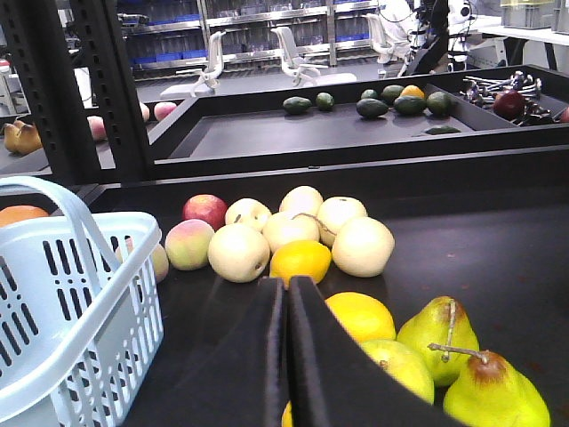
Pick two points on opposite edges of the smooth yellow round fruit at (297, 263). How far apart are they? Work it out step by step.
True size: about 7.9 cm
Opposite edges: (270, 263), (329, 263)
Size in pixels = 329 - 270 = 59 px
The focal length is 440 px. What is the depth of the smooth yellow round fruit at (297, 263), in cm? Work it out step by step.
Distance = focal length * true size / size in pixels = 440 * 7.9 / 59 = 58.9 cm
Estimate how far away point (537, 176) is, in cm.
79.8
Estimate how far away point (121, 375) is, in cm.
41.6
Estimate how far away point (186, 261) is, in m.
0.650
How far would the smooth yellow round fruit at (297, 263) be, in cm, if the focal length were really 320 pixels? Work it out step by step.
Distance = focal length * true size / size in pixels = 320 * 7.9 / 59 = 42.8 cm
